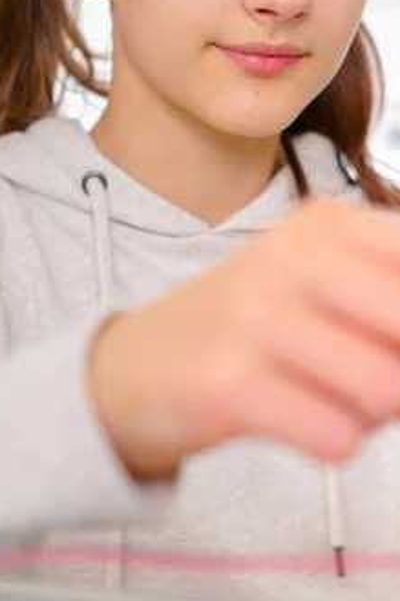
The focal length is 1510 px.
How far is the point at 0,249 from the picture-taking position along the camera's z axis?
3.39 ft

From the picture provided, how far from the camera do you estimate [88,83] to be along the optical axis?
122cm

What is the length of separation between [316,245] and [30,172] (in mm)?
705

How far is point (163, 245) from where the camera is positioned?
1.07 metres

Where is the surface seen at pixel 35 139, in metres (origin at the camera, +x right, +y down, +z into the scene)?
(-0.12, -0.12, 1.09)

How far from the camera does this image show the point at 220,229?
42.1 inches

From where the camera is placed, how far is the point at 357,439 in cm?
39

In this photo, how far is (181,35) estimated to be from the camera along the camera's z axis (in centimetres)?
96

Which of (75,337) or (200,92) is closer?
(75,337)

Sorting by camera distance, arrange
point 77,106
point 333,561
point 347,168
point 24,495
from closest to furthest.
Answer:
point 24,495
point 333,561
point 347,168
point 77,106

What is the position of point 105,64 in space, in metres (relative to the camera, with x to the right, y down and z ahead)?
(-0.13, -0.33, 2.10)

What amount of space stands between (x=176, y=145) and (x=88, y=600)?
0.69 metres

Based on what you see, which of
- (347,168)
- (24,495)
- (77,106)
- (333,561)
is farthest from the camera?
(77,106)

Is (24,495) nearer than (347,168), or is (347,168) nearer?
(24,495)

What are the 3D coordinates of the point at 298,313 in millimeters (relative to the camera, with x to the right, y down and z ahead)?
(24, 3, 374)

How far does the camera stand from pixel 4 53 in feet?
3.90

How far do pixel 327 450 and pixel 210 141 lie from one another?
2.31 feet

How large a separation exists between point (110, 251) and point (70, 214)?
0.13 ft

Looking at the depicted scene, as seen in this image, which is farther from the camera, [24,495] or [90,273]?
[90,273]

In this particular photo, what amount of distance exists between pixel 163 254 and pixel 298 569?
9.4 inches

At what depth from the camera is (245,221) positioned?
1.08 meters

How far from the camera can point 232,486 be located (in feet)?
3.34

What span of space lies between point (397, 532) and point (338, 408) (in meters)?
0.69
